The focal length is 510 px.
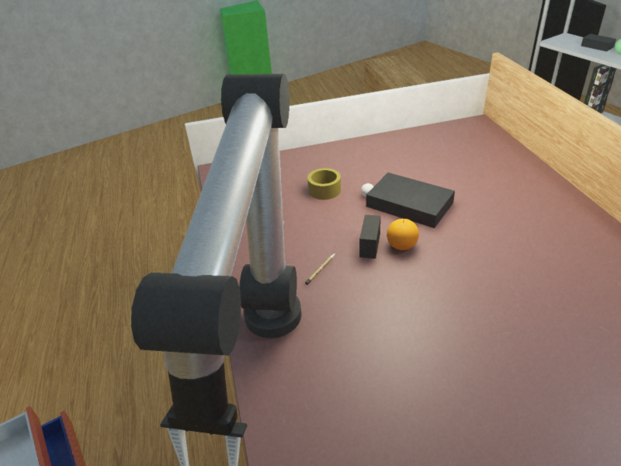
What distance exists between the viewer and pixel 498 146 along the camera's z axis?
1.681 m

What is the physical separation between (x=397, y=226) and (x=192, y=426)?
0.755 meters

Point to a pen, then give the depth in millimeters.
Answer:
(319, 269), 1250 millimeters

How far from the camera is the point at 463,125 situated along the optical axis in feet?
5.936

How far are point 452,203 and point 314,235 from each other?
1.329 ft

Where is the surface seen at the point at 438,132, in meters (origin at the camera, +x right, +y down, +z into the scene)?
(0.444, -0.347, 1.779)

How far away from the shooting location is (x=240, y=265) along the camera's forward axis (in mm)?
1294

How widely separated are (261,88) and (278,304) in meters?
0.428

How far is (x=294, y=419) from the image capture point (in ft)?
3.107

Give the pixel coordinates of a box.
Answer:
(369,236)

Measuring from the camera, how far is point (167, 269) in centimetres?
250.1

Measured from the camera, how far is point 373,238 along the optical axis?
1.252 m

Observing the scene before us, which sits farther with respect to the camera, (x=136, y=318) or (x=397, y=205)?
(x=397, y=205)

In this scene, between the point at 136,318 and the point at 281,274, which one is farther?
the point at 281,274

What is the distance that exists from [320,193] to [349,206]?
0.308 feet

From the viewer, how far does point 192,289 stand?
598 mm

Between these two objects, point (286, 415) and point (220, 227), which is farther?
point (286, 415)

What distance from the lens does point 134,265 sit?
253.8 centimetres

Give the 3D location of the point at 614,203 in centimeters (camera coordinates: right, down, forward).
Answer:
(79.3, -7.8, 134.4)
